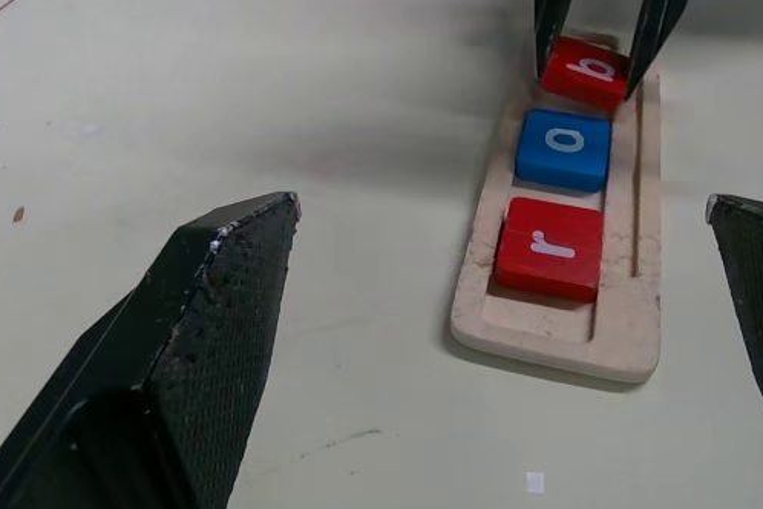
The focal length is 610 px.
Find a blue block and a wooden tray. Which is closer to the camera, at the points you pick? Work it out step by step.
Blue block: pixel (563, 152), depth ≈ 23.0 cm
Wooden tray: pixel (607, 338), depth ≈ 18.6 cm
Comparison: 18.6 < 23.0
Closer: wooden tray
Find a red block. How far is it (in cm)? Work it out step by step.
Position in the image: (549, 253)
Opposite edges: (501, 240), (600, 258)
Apparent size = √((600 - 501)² + (258 - 240)²) = 101 px
Real size ≈ 3.3 cm
Depth = focal length · real size / apparent size = 610 · 3.3 / 101 = 19.9 cm
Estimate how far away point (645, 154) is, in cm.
24.3
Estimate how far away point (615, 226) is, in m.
0.22
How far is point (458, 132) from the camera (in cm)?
25.9
